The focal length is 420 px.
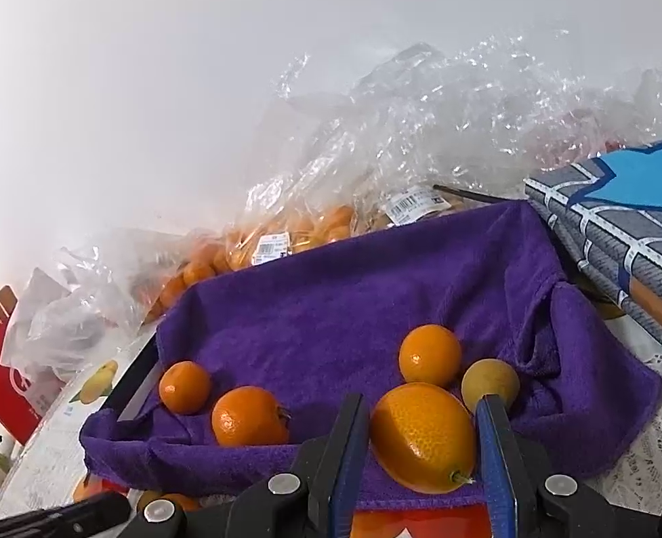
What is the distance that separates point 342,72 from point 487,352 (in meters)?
0.37

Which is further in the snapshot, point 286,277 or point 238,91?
point 238,91

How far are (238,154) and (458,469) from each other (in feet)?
1.63

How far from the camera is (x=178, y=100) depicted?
51.5 centimetres

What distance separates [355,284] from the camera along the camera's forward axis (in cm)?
34.5

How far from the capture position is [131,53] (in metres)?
0.50

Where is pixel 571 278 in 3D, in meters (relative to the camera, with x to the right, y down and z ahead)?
(0.151, 0.004, 0.233)

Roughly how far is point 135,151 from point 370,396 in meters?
0.54

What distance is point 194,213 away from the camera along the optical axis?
0.58 metres

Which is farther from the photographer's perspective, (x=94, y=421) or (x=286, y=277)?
(x=286, y=277)

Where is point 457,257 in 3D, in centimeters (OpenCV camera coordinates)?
(9.4, -0.9, 30.0)

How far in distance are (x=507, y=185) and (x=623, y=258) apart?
0.17 meters

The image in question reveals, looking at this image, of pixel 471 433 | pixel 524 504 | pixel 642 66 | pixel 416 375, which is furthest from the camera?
pixel 642 66

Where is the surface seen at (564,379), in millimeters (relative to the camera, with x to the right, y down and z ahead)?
(96, 46, 149)

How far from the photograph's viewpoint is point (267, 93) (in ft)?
1.57

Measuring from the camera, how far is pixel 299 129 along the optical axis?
480mm

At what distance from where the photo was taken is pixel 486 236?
0.924 ft

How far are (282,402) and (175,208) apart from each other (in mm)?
431

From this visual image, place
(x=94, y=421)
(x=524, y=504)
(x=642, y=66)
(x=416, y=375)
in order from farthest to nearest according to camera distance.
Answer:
(x=642, y=66) > (x=94, y=421) > (x=416, y=375) > (x=524, y=504)

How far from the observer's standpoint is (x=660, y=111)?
1.000ft

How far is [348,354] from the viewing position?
0.878 feet

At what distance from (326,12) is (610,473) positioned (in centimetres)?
49.4
